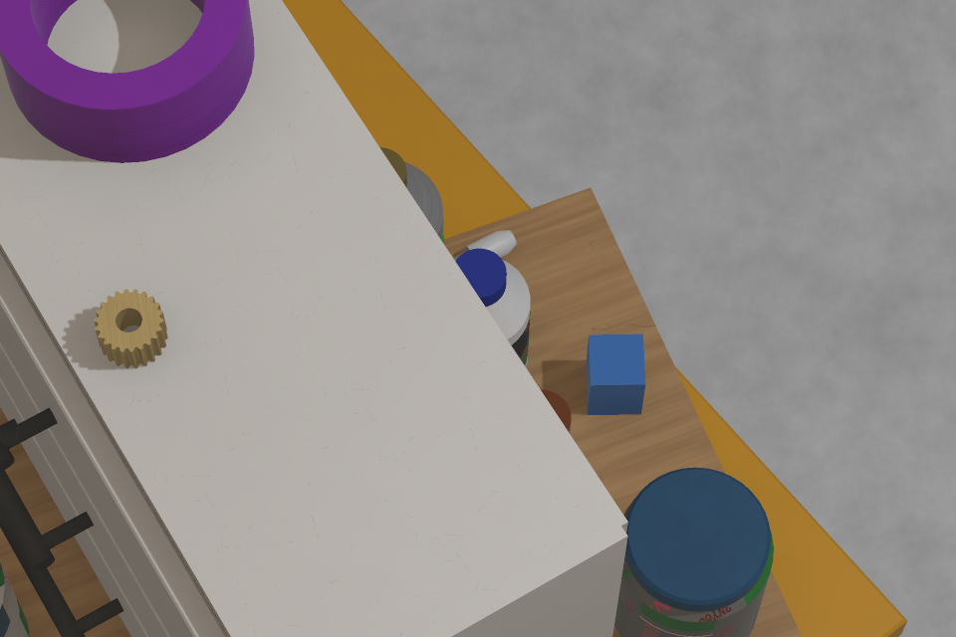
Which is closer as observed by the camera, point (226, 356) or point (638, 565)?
point (226, 356)

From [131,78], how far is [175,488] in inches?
6.97

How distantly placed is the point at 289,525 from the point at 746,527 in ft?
1.249

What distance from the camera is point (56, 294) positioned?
1173mm

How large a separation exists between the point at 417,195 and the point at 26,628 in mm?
324

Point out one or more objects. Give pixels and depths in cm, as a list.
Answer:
- block (615, 374): 154.9 cm
- gear (127, 316): 115.7 cm

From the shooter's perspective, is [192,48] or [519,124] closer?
[192,48]

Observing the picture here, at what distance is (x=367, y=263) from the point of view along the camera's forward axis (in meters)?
1.180

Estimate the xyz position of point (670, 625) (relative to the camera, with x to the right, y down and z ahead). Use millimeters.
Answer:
(103, 164, 1449)

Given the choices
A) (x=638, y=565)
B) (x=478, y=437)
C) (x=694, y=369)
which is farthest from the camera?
(x=694, y=369)

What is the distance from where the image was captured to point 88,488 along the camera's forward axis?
49.30 inches

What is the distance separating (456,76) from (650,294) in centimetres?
30.2

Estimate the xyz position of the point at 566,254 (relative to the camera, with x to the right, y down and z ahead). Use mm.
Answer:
(53, -38, 1629)

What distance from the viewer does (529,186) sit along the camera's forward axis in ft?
8.656

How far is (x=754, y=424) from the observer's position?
8.313ft

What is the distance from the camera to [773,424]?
99.76 inches

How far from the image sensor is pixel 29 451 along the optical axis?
5.016 ft

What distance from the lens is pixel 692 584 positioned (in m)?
1.425
